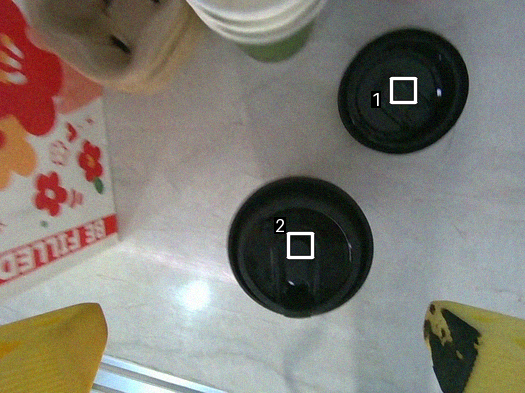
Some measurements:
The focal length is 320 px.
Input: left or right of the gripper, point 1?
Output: Right.
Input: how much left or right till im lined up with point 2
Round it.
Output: Right 2 cm.
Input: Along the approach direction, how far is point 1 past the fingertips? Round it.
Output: 20 cm.
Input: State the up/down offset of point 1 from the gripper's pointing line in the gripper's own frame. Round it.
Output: Up 4 cm.
